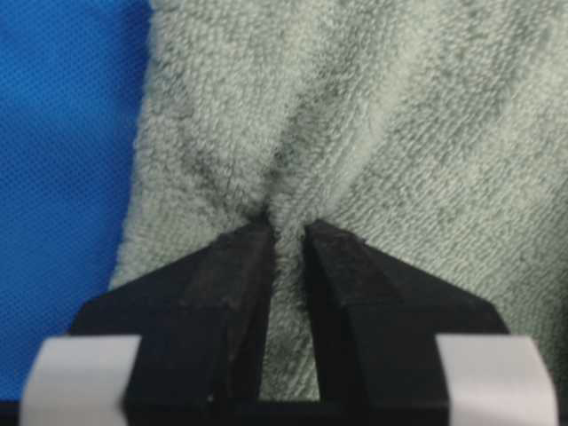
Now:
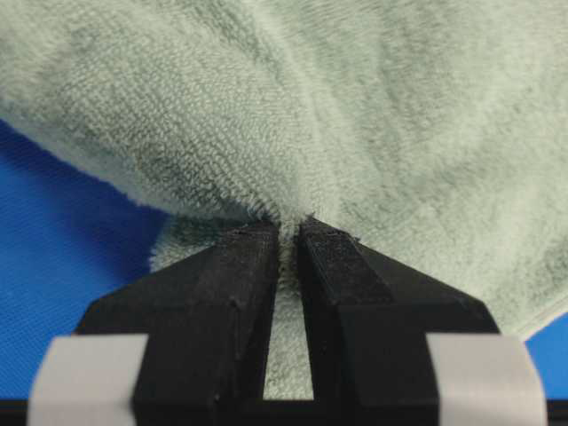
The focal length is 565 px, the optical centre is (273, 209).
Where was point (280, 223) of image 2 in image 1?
moved
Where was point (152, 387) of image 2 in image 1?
on the gripper
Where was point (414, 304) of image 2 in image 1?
on the gripper
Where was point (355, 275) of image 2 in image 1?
on the gripper
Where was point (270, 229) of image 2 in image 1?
on the gripper
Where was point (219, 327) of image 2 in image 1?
on the gripper
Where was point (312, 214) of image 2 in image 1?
moved
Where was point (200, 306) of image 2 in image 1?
on the gripper
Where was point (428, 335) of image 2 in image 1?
on the gripper
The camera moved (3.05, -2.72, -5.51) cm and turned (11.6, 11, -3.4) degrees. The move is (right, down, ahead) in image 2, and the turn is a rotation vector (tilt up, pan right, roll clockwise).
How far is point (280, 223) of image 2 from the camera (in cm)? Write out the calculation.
Same point in image 1: it moved, so can't triangulate
Depth ≈ 14.9 cm
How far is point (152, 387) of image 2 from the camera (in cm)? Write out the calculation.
Same point in image 1: it moves with the camera, so can't triangulate
Depth ≈ 7.0 cm
